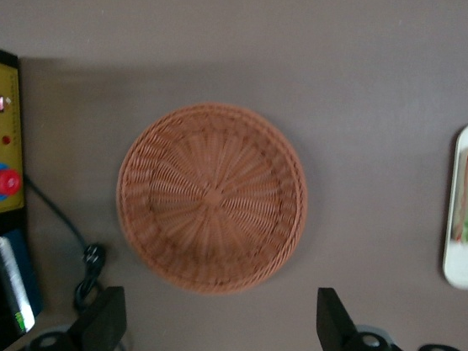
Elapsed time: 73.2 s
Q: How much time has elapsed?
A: 73.2 seconds
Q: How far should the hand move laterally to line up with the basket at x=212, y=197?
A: Left: 44 mm.
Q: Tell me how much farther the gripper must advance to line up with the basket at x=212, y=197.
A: About 374 mm.
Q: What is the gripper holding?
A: The gripper isn't holding anything.
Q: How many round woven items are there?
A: There is one round woven item.
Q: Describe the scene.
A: A round reddish-brown wicker basket sits on a plain grey surface, with black gripper fingers at the bottom edge. On the left is a partly visible yellow and black device with a red button and a black cable. A white-edged object is cut off at the right edge.
